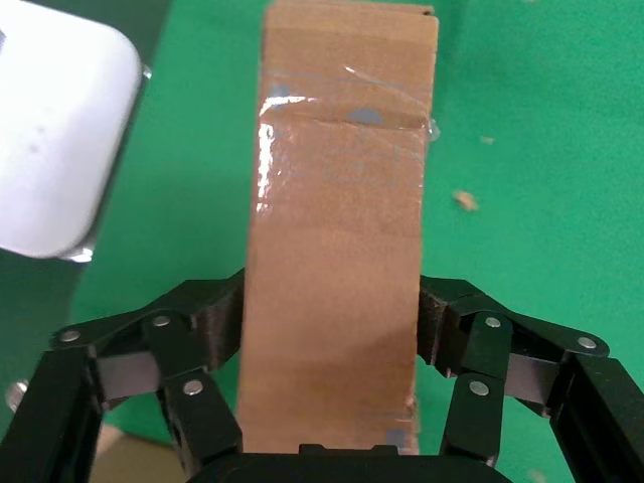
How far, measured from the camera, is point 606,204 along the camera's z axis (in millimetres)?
392

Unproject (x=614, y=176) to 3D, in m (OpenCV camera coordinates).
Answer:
(0.255, -0.057, 0.394)

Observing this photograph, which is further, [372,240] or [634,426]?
[372,240]

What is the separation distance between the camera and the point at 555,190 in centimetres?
39.4

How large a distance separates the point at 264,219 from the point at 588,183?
0.369 metres

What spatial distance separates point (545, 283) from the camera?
0.386 m

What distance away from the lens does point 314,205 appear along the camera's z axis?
12.6 cm

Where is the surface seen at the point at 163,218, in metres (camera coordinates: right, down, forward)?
(-0.144, -0.020, 0.391)

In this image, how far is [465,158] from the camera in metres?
0.398

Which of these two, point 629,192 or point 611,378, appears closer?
point 611,378

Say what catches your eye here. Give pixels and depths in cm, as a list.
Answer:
- taped box [340,231]: 12.7 cm

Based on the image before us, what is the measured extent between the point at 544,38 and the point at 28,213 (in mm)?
506

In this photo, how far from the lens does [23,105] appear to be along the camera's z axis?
0.411 m

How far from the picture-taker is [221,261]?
0.387 metres

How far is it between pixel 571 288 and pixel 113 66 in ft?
1.529

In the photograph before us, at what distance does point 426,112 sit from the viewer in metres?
0.126

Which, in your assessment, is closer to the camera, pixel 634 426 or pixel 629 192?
pixel 634 426

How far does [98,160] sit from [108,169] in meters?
0.012
